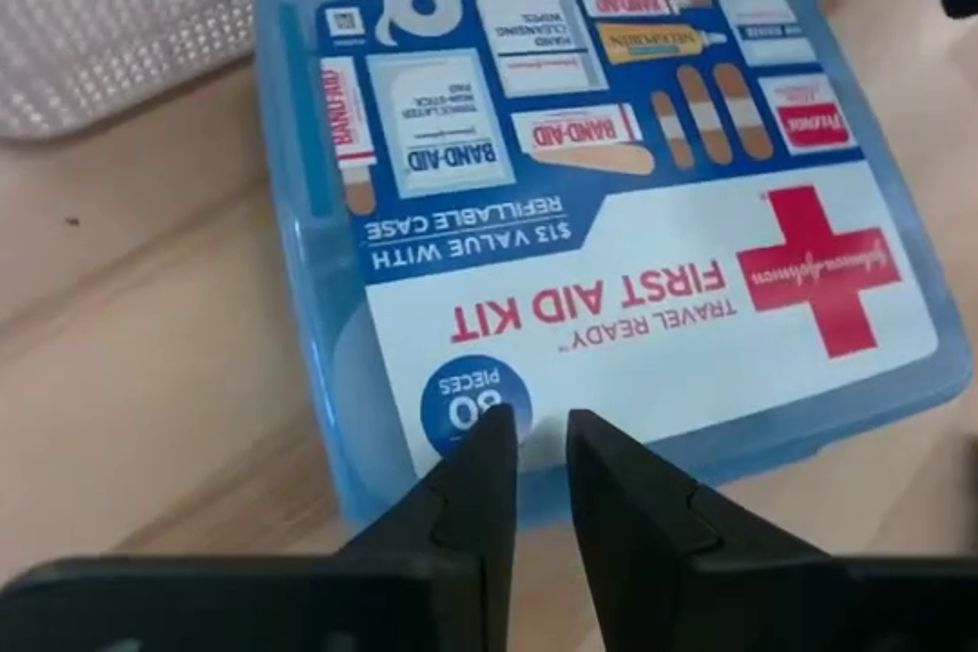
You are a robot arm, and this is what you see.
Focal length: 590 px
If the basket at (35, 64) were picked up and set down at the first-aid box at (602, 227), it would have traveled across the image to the right.
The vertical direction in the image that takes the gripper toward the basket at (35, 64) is up.
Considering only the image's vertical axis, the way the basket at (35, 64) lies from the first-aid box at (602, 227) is up.
